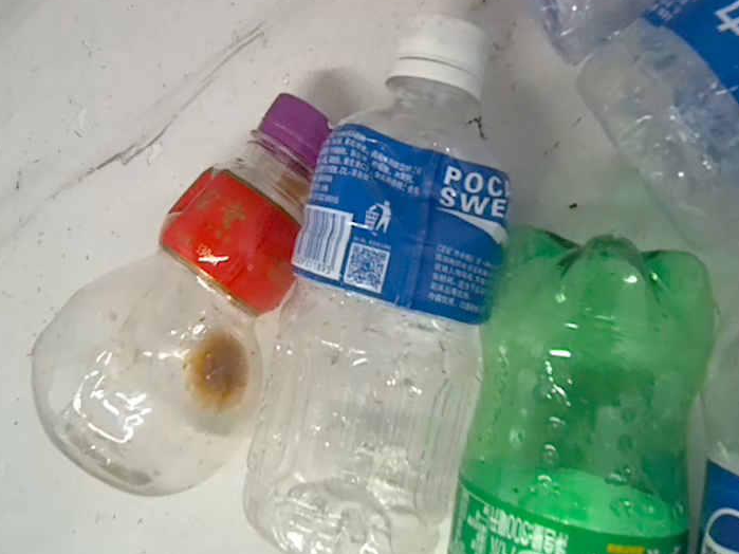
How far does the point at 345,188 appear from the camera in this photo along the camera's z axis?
21.4 centimetres

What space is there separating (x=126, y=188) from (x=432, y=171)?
0.184 metres

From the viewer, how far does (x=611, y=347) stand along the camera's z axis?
18.6 cm

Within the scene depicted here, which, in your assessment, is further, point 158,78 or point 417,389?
point 158,78

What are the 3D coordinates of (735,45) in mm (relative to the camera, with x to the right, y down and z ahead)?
(88, -52, 167)

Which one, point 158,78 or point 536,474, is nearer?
point 536,474

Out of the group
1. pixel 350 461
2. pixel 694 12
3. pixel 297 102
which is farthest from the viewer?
pixel 297 102

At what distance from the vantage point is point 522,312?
0.199 metres

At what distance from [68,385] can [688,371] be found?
185 millimetres

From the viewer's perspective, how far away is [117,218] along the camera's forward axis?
340mm

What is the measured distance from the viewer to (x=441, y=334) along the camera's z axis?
216 millimetres

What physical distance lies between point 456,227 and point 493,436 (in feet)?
0.187

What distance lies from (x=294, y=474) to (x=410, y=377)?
43mm

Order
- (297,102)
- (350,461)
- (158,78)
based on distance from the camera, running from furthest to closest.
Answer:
1. (158,78)
2. (297,102)
3. (350,461)

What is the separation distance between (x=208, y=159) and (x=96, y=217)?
0.232 feet

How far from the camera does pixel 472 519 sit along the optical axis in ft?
0.658

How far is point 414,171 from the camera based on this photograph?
0.706ft

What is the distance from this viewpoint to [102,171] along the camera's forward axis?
0.347 meters

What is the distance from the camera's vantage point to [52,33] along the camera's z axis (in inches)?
14.67

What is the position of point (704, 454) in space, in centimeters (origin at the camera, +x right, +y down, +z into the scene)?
(8.5, 4.1, 19.0)

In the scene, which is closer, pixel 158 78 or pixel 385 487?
pixel 385 487

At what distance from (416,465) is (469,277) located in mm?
54

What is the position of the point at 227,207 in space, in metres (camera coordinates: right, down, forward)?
(-0.050, -0.024, 0.249)
